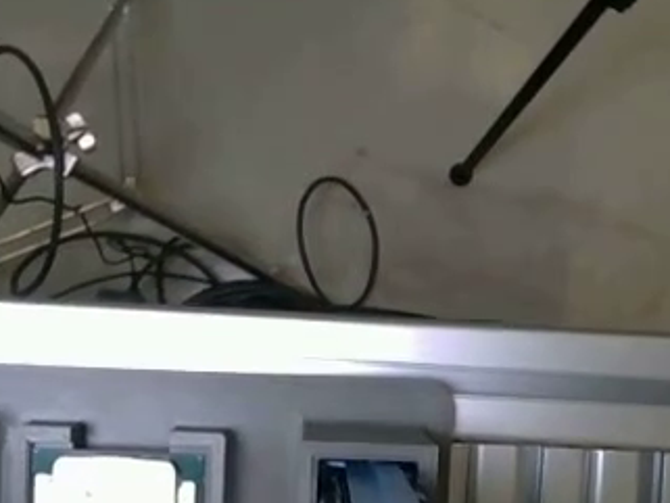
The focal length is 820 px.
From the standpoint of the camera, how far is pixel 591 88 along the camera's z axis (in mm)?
1143

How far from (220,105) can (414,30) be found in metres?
0.282

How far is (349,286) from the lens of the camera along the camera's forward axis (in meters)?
1.108

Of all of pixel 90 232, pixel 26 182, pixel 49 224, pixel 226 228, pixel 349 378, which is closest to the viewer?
pixel 349 378

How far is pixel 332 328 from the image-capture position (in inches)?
10.54

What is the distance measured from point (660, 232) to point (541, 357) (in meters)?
0.939

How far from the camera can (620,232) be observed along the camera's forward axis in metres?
1.125

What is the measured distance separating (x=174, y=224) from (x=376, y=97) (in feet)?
1.183

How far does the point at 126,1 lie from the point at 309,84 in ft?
0.848

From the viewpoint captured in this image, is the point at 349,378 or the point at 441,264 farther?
the point at 441,264

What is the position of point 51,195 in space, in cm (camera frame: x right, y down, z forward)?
(-25.9, -5.0, 75.5)

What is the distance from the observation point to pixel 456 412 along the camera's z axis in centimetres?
26.6

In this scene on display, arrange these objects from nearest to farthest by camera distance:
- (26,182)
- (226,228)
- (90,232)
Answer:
(26,182), (90,232), (226,228)

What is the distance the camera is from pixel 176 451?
0.248m

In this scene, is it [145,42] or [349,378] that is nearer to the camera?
[349,378]

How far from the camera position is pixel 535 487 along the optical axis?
26.5cm

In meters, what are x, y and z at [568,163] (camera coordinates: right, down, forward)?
(0.318, -0.118, 1.132)

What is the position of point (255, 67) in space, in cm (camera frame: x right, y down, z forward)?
(-10.7, -24.5, 113.3)

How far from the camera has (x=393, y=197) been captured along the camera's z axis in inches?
44.15

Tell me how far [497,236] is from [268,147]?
33.2 cm

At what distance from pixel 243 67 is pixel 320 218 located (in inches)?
8.96

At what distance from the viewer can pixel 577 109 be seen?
1.140 m
